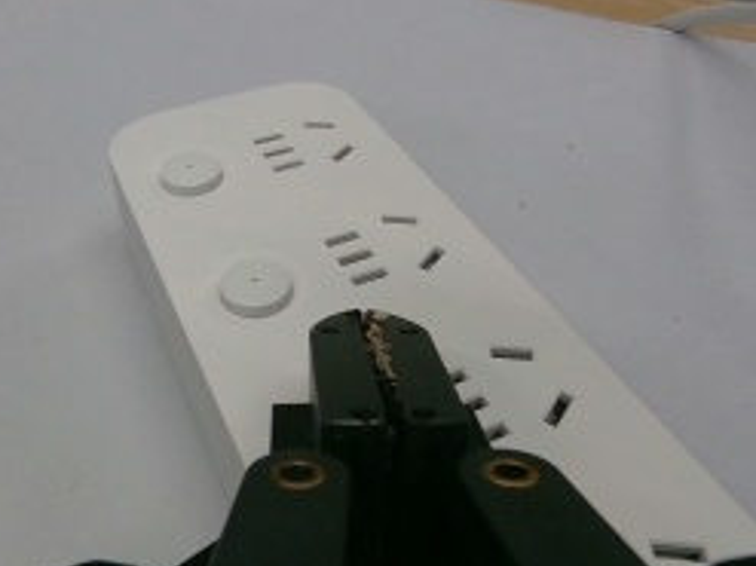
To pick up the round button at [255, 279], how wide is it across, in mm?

About 14 mm

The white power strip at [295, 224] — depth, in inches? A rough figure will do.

About 6 in

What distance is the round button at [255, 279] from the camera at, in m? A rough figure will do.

About 0.13 m

